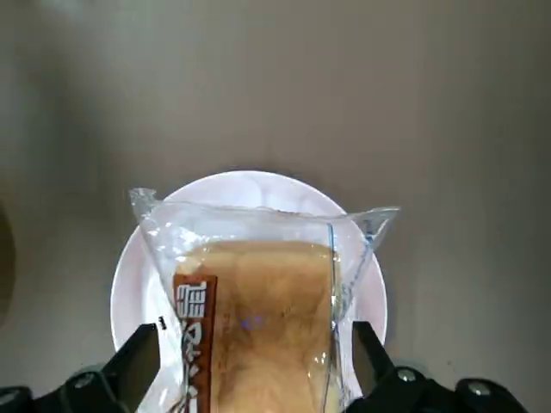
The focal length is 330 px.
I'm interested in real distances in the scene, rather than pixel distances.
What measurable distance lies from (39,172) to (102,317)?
0.121 metres

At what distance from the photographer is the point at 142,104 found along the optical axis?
9.96 inches

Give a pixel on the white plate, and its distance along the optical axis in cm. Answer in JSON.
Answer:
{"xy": [250, 190], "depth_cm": 23.6}

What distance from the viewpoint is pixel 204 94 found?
0.251 m

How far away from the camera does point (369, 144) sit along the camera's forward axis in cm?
24.3

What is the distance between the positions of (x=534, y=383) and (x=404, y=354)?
0.291 feet

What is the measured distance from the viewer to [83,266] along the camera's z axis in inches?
9.76

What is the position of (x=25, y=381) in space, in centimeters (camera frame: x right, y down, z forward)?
(-18.5, 12.8, 24.5)

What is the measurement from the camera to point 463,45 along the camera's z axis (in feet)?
0.800

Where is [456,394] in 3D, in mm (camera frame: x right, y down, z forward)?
(51, 53, 94)

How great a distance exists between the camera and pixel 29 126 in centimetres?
25.7

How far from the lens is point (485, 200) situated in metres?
0.237

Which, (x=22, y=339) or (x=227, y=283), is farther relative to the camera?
(x=22, y=339)

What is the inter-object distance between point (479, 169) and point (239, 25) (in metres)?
0.208

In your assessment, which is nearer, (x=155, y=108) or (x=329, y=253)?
(x=329, y=253)

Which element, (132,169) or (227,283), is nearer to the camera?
(227,283)

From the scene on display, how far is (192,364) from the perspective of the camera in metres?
0.133

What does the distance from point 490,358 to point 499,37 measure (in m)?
0.231
